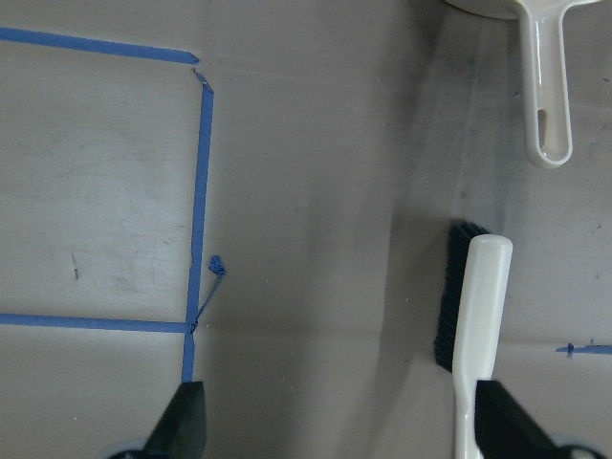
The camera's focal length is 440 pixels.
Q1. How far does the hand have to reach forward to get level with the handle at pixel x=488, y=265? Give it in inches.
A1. 8.5 inches

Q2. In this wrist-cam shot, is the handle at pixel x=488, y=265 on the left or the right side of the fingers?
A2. right

